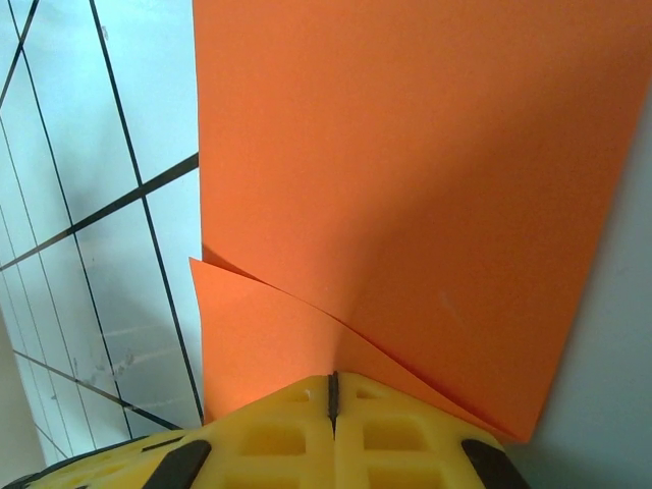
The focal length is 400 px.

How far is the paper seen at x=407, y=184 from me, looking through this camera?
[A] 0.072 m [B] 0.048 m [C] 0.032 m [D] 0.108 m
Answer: A
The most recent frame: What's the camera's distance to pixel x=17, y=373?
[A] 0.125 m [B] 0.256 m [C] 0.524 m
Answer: C
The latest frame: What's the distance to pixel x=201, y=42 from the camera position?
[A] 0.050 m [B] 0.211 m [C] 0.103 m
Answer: C
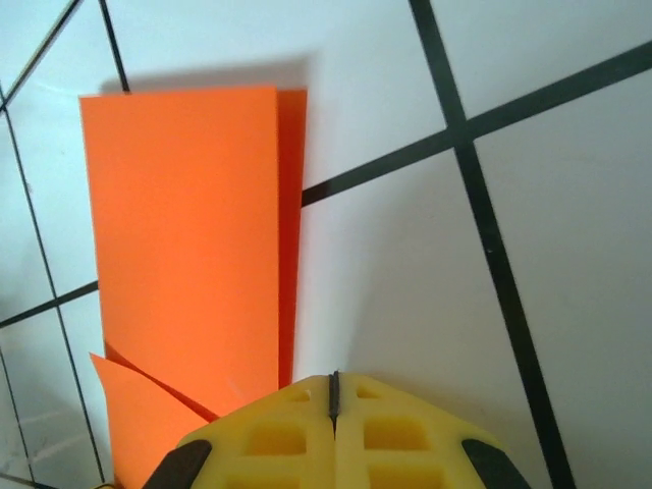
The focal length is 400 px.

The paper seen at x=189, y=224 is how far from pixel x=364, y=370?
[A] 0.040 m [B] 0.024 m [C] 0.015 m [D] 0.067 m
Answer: D
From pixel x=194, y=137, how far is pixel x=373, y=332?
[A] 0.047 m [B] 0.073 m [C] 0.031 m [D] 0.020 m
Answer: B
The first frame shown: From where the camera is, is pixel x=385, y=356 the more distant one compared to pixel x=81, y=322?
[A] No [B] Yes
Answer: A
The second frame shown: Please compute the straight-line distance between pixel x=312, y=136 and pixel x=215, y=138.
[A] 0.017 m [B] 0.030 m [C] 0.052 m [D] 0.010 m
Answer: B
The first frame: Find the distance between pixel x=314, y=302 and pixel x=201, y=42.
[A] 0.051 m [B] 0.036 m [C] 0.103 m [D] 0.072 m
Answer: D
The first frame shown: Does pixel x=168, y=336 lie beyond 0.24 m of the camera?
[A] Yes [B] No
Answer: B
